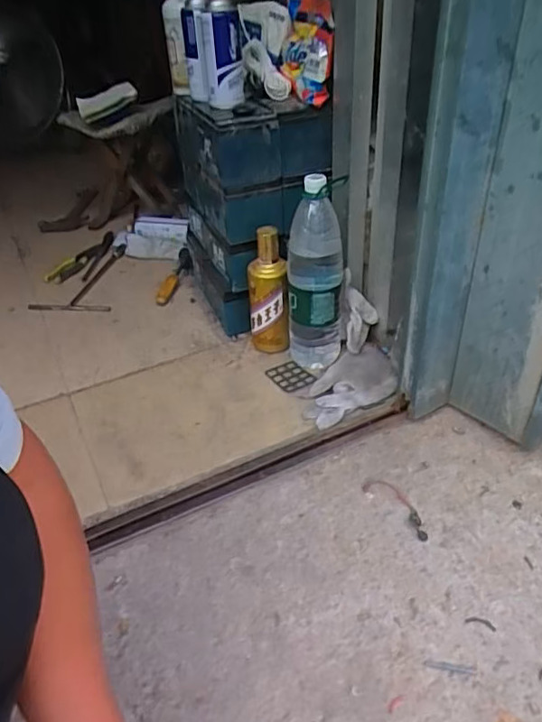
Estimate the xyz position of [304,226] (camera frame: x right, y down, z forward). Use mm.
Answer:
(52, -207, 845)

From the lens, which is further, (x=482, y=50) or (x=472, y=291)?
(x=472, y=291)

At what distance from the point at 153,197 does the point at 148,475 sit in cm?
101.1

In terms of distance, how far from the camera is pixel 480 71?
0.614 meters

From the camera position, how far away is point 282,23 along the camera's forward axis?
102.0cm

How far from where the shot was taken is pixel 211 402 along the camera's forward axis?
36.04 inches

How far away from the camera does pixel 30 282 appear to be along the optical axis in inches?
50.84

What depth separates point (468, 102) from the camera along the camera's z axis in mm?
623

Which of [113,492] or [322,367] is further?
[322,367]

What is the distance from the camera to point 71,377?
0.980 metres

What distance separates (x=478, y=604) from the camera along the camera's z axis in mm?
662

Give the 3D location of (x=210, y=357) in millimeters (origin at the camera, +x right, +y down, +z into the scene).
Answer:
(-110, -6, 1011)

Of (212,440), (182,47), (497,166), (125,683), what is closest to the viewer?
(125,683)

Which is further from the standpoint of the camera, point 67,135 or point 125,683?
point 67,135

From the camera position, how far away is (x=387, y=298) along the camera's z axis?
95.2cm

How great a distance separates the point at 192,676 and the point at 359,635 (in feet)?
0.631

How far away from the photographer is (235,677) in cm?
59.9

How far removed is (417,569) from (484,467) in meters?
0.201

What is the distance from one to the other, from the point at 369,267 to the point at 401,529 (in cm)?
45.9

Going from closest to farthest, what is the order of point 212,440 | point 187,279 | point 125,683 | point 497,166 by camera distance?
point 125,683 < point 497,166 < point 212,440 < point 187,279

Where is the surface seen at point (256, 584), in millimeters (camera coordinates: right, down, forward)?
(-17, 273, 673)

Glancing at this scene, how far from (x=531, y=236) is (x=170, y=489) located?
1.868 feet

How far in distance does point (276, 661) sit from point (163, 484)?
277 mm
